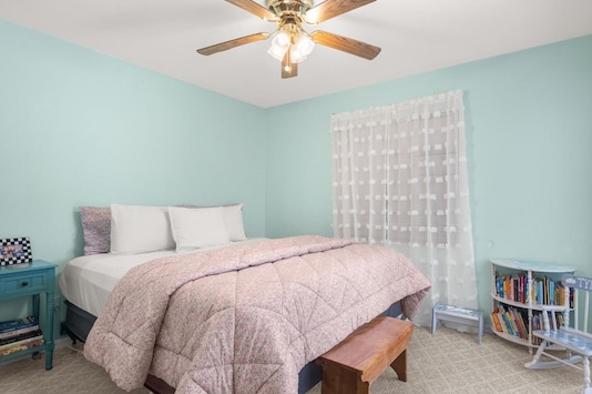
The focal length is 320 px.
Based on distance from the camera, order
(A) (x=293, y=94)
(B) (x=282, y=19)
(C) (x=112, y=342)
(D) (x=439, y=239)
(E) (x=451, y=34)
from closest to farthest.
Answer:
1. (C) (x=112, y=342)
2. (B) (x=282, y=19)
3. (E) (x=451, y=34)
4. (D) (x=439, y=239)
5. (A) (x=293, y=94)

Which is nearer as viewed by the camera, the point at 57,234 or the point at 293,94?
the point at 57,234

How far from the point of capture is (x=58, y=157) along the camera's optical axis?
2.69 meters

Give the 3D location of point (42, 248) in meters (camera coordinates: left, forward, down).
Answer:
(1.98, 2.61, 0.40)

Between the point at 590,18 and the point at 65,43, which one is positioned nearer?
the point at 590,18

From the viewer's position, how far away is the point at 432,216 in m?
3.14

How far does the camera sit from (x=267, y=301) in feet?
4.87

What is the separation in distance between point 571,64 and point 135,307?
3.58m

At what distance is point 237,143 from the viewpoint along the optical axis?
421 cm

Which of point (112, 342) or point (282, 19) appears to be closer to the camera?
point (112, 342)

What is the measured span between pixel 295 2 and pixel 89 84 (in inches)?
78.0

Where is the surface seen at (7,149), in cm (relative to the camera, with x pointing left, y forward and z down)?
(210, 244, -35)

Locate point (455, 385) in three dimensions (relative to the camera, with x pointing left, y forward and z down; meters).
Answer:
(-1.05, 2.06, 1.24)

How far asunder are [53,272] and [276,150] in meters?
2.84

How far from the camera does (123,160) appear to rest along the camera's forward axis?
3114 millimetres

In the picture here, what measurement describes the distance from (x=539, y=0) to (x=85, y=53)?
3.49 metres

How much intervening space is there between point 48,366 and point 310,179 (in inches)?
118

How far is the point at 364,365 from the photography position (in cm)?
157

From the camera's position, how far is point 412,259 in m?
3.25

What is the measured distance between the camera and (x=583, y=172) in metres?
2.50

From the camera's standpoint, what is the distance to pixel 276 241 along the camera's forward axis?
2.82m

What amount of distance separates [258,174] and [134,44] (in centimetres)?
216

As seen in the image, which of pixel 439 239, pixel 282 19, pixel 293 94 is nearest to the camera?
pixel 282 19
